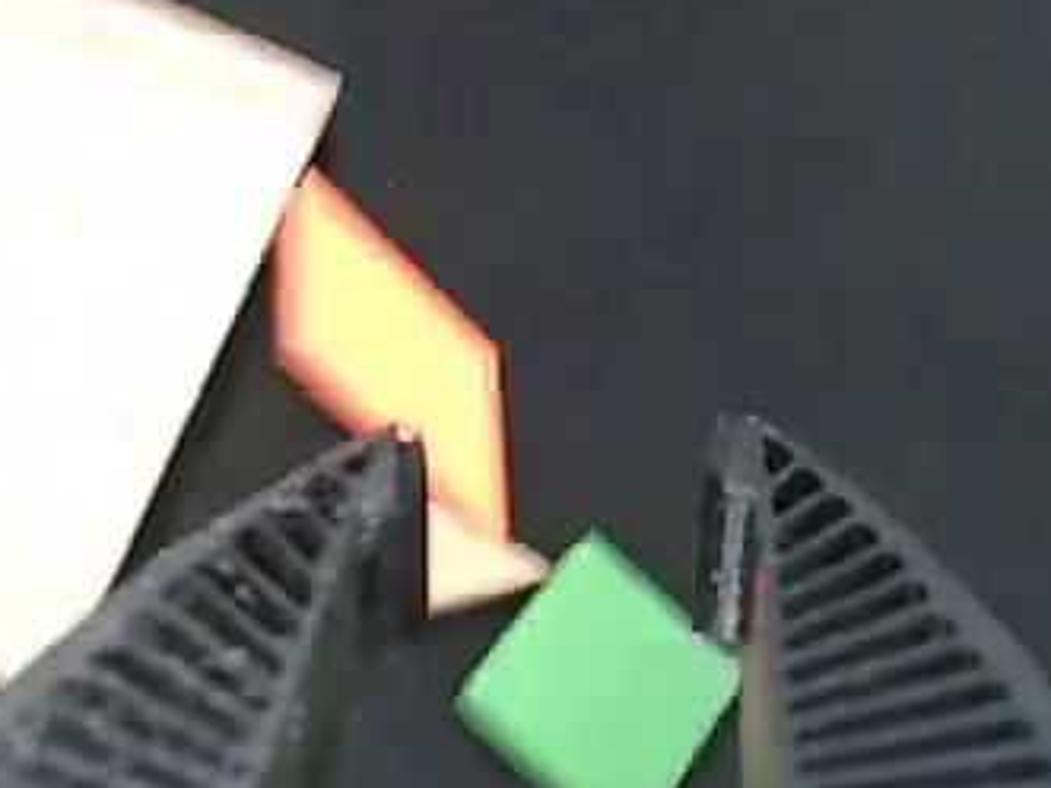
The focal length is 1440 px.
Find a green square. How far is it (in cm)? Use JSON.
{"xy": [601, 691], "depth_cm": 23.4}
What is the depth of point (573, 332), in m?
0.26
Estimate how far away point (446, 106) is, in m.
0.28
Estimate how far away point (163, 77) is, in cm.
25.7
